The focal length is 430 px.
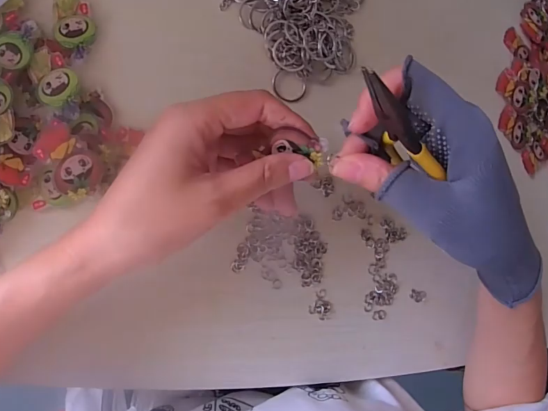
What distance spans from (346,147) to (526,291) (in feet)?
0.441

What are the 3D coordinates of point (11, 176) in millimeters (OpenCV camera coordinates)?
(-154, -21, 221)

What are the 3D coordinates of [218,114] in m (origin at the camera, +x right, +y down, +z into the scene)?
(-0.025, -0.043, 0.196)

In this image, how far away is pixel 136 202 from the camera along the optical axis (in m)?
0.189

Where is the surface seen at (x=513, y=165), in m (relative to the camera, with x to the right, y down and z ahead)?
(0.234, -0.042, 0.365)

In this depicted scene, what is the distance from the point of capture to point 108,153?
239mm

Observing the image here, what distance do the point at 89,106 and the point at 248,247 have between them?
0.136 metres

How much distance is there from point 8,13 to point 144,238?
17.4cm

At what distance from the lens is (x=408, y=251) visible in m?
0.326

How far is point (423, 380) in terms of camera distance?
0.360 metres

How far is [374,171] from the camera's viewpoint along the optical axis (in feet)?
0.684

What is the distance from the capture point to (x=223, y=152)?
0.767 ft

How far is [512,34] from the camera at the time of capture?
13.82 inches

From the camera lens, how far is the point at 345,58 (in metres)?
0.287

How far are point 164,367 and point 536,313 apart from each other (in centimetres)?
25.9

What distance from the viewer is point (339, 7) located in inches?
11.38
